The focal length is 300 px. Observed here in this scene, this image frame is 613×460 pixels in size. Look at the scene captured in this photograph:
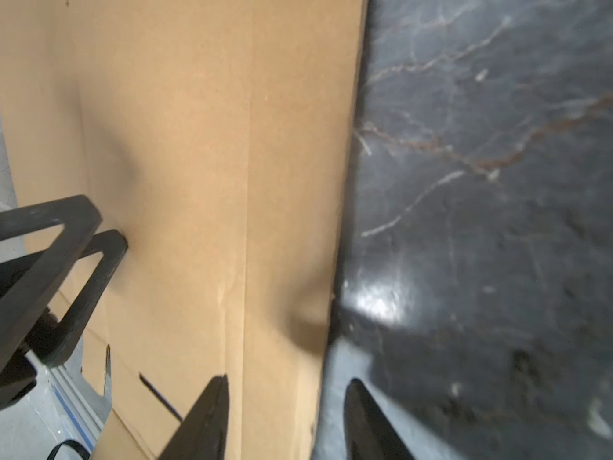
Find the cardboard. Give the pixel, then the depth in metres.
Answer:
[202, 140], 0.121 metres

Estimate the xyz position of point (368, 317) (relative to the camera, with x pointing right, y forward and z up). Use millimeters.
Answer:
(20, 100, -27)

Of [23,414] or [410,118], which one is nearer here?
[410,118]

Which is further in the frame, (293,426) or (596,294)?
(293,426)

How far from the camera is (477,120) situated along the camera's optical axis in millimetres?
73

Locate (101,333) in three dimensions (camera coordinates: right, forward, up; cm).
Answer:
(-18.3, 25.2, -8.6)

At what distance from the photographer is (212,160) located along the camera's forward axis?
0.120m

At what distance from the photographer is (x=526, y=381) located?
0.079 meters

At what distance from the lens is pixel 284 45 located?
0.302ft

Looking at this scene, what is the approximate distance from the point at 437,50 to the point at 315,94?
0.111 feet

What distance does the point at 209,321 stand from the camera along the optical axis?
0.148 metres

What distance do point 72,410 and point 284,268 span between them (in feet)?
1.483

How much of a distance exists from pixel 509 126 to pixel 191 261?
13.2cm

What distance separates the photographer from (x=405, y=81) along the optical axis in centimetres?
7.9

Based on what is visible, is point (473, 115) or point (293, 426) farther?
point (293, 426)

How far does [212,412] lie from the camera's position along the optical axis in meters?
0.076

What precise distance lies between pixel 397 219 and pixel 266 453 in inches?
5.01

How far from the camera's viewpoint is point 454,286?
83mm
